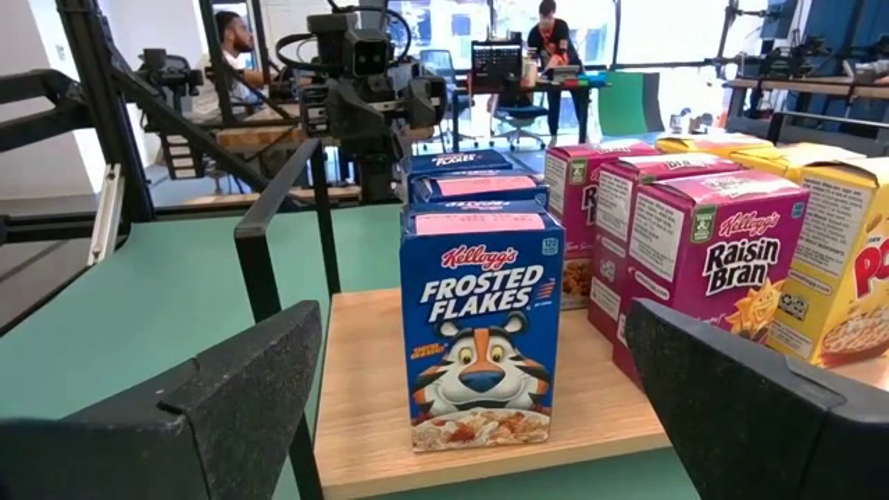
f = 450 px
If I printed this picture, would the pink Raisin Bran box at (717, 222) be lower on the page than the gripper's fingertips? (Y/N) N.
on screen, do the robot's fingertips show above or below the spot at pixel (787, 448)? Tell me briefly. The robot's fingertips appear above the spot at pixel (787, 448) in the photo.
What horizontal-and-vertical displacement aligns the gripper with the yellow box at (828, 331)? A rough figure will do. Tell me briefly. Translate 21cm to the right and 8cm down.
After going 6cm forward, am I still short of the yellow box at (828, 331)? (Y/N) Y
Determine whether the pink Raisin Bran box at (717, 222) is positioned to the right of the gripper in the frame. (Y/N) Y
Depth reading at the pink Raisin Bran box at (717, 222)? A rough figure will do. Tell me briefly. The pink Raisin Bran box at (717, 222) sits about 21cm away.
